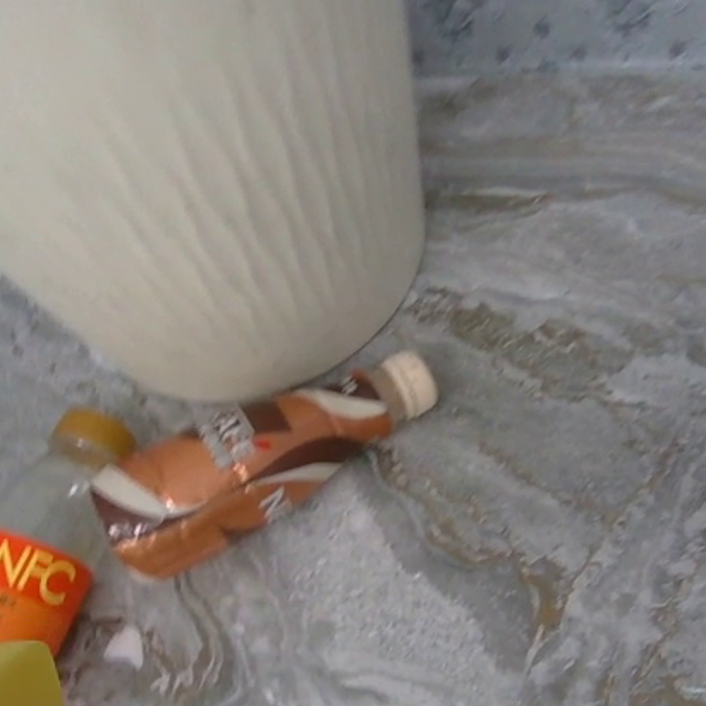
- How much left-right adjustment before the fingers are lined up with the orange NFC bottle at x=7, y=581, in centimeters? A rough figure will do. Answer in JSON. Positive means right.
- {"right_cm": -16}
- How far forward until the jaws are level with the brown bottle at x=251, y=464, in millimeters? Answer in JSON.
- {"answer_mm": 188}
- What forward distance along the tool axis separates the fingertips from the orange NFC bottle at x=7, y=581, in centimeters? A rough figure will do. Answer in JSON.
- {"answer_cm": 16}
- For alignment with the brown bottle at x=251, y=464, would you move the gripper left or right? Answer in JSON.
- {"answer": "left"}
